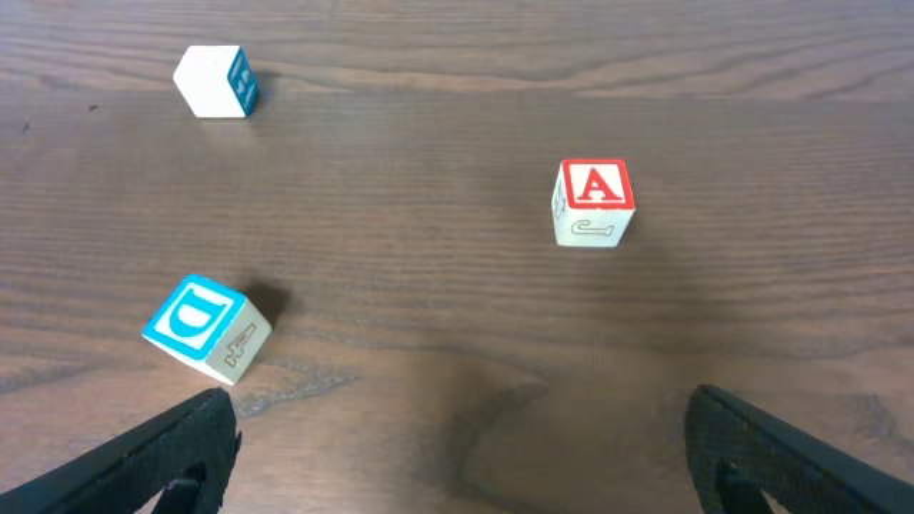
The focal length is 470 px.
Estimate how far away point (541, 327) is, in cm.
20.4
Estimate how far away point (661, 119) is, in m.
0.27
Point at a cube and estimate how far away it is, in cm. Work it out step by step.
Position in the image: (214, 76)
Opposite edges: (215, 46), (215, 117)
Apparent size = 117 - 46 = 71 px
Real size ~ 4.0 cm
Depth = focal length * real size / apparent size = 470 * 4.0 / 71 = 26.5 cm
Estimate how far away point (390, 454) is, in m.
0.18
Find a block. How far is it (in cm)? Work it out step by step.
Position in the image: (207, 327)
Opposite edges: (168, 300), (253, 355)
Apparent size = sqrt((253 - 168)**2 + (355 - 300)**2) = 101 px
Real size ~ 3.9 cm
Depth = focal length * real size / apparent size = 470 * 3.9 / 101 = 18.1 cm
